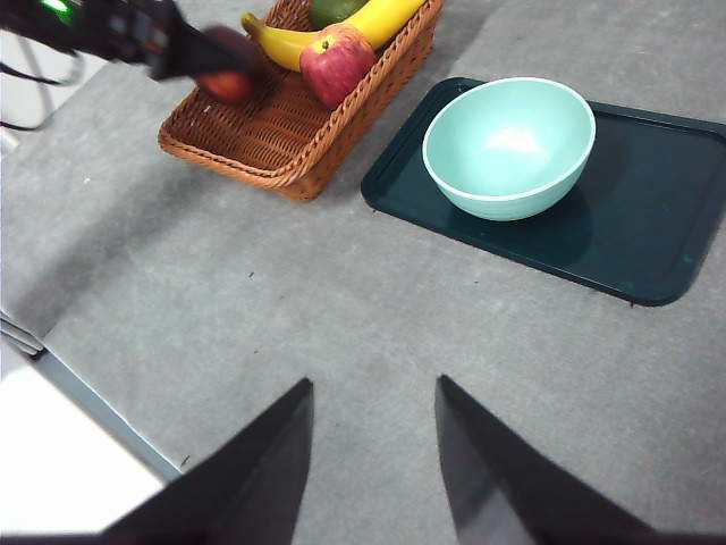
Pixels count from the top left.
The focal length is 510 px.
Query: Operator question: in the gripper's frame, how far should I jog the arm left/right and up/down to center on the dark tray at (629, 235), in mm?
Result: right 180 mm, down 35 mm
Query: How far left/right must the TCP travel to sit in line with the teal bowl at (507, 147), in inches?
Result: right 4.4 in
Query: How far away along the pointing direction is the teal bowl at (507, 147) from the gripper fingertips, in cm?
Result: 32.5 cm
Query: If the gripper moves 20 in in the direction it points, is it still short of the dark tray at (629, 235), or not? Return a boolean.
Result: false
